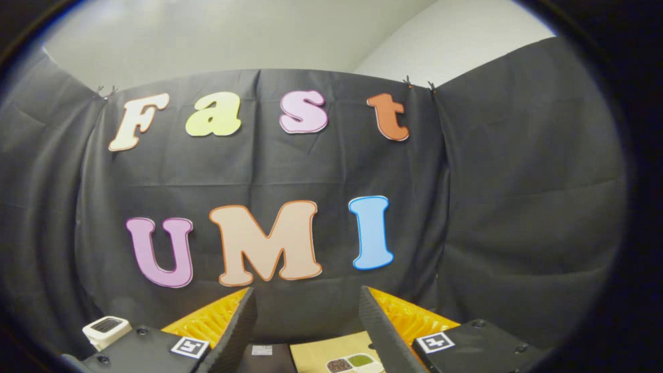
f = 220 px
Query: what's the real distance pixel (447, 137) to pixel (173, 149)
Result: Approximately 123.2cm.
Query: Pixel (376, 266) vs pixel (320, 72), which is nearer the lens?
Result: Pixel (376, 266).
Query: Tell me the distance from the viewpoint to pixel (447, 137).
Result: Approximately 99.3cm.
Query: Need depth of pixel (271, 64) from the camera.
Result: Approximately 235.6cm.
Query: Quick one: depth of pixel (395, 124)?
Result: Approximately 96.1cm.
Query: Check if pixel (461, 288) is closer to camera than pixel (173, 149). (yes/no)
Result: No.
